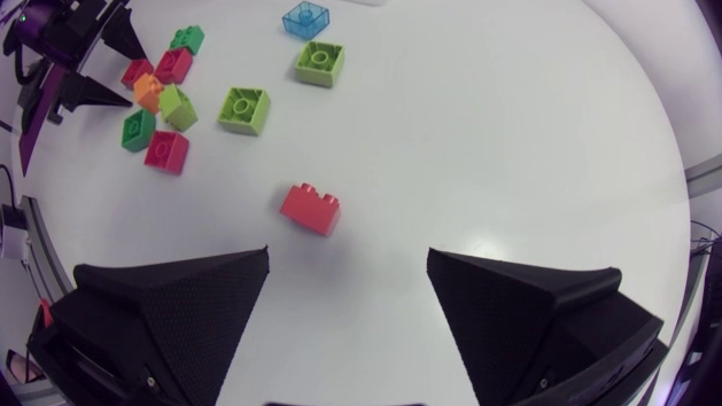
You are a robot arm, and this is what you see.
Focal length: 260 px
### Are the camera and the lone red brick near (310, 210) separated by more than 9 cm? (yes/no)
yes

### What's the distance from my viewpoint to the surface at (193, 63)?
It's 20.3 cm away.

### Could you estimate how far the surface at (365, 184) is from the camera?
18.7 cm, roughly.

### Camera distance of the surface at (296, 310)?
Estimated at 17.1 cm.

